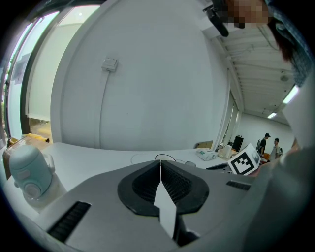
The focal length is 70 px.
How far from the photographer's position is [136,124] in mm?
506

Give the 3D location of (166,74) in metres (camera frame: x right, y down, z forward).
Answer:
(0.060, -0.397, 0.505)

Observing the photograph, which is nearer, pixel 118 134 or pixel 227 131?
pixel 118 134

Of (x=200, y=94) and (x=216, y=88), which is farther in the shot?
(x=216, y=88)

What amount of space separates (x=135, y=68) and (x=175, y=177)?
568 millimetres

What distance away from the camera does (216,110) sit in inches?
40.73

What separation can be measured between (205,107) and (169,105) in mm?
550

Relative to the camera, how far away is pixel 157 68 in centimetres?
46.4

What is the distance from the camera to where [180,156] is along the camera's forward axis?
467 mm

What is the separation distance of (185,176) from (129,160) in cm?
35.3

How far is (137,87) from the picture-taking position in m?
0.446

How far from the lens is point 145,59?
0.410 m

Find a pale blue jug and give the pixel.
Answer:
(26, 169)

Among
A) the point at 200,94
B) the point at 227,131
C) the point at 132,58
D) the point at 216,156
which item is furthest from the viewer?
the point at 227,131

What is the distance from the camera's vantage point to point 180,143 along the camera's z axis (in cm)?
76.3

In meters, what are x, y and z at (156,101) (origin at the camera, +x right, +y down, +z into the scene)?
(-0.015, -0.175, 0.529)

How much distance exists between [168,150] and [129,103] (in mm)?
530

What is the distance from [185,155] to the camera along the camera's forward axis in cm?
47.8
